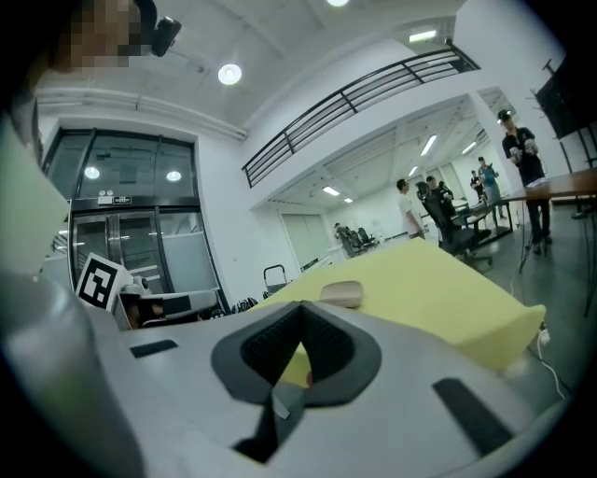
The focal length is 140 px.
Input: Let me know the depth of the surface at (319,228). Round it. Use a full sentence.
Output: Seen from the camera, the surface at (319,228) lies at a depth of 22 feet.
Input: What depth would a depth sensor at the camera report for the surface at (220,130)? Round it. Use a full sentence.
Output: The surface at (220,130) has a depth from the camera of 10 feet.
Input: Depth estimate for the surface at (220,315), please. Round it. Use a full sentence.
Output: Along the camera's viewing axis, the surface at (220,315) is 7 feet out.
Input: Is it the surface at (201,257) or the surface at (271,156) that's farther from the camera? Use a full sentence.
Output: Ranking the surface at (201,257) and the surface at (271,156) by depth, the farther comes out as the surface at (271,156).
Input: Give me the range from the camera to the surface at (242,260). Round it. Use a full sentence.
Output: Measured from the camera, the surface at (242,260) is 10 feet away.
